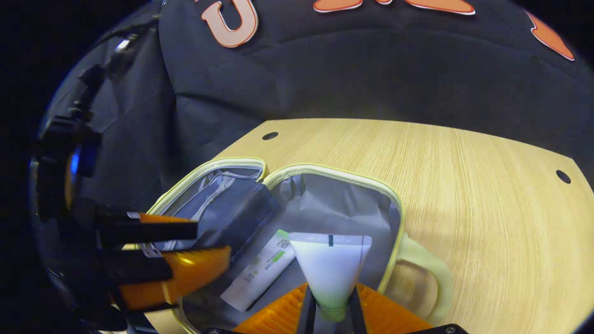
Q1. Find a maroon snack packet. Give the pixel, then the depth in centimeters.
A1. Not found.

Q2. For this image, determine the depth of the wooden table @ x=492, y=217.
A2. 19.3 cm.

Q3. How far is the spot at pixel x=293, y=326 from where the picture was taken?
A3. 7.3 cm.

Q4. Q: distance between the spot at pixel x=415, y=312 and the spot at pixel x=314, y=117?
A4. 61.7 cm.

